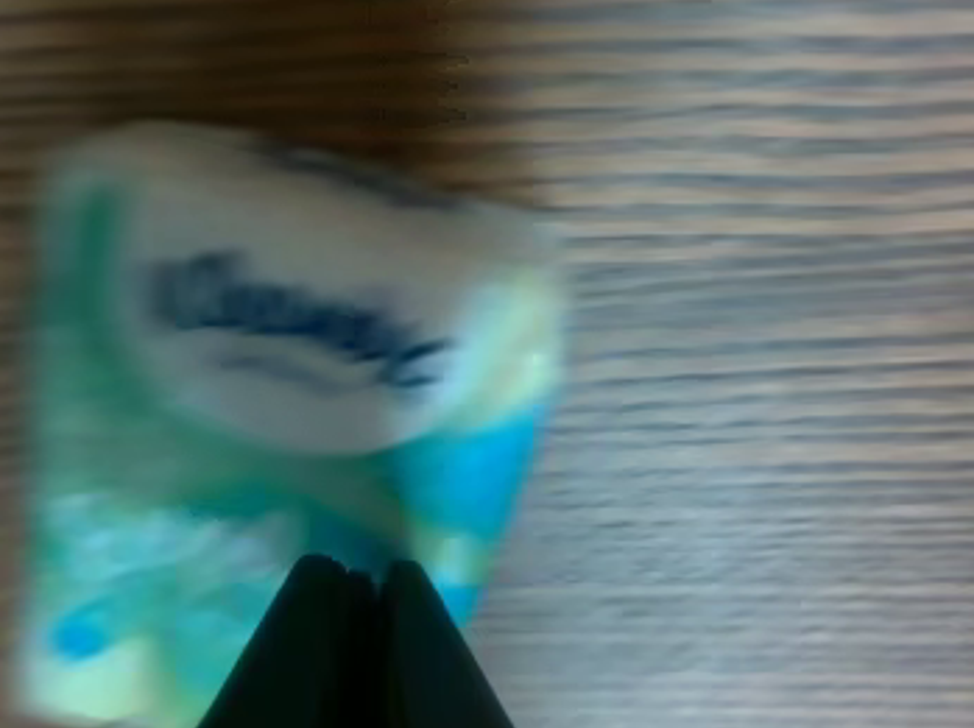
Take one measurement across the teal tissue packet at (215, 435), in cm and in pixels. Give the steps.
True span ≈ 5.6 cm
Edge pixels: (32, 424), (531, 454)
Apparent span = √((531 - 32)² + (454 - 424)²) = 500 px
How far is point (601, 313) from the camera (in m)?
0.11
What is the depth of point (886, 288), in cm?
10.8
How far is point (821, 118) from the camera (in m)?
0.10
